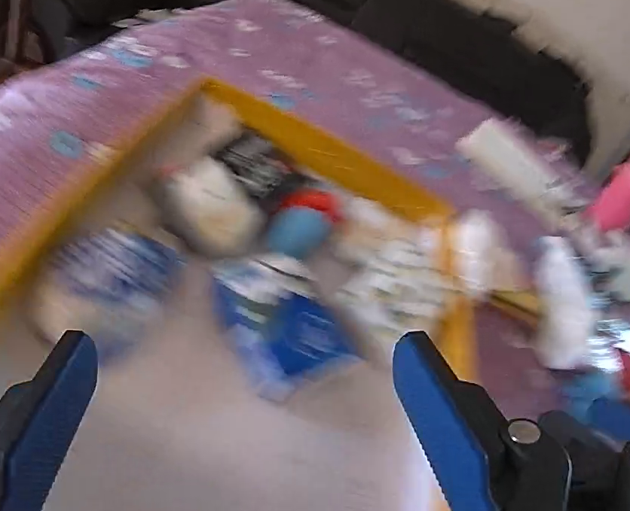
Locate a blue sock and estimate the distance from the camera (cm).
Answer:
[298,229], 28.5 cm

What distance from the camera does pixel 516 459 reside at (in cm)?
7.2

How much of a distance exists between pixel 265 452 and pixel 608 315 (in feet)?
1.580

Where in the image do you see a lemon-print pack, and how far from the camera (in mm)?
[392,286], 281 mm

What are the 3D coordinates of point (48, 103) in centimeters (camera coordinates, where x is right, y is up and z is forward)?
(-18.9, 10.7, 27.9)

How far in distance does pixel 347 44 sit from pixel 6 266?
672 millimetres

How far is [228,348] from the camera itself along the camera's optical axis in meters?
0.234

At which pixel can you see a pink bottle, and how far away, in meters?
(625, 188), 0.645 meters

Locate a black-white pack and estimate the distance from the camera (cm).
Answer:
[241, 173], 27.4 cm

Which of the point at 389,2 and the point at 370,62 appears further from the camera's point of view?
the point at 389,2

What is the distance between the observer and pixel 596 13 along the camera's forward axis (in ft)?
4.773

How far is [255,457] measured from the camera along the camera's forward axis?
0.201m

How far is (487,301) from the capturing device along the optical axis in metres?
0.381

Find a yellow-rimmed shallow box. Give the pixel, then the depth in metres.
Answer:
[0,286], 0.150 metres

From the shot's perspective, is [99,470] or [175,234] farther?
[175,234]

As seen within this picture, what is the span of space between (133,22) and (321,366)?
134.4cm

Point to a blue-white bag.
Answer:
[113, 278]

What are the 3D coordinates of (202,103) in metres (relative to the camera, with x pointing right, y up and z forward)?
(-0.086, 0.118, 0.339)

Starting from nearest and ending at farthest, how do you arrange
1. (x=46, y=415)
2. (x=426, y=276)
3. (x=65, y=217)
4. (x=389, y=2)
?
(x=46, y=415)
(x=65, y=217)
(x=426, y=276)
(x=389, y=2)

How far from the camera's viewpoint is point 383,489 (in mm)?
221

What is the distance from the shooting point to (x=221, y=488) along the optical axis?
183mm

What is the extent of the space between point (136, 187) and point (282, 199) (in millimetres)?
92

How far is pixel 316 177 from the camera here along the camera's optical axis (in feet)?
1.203
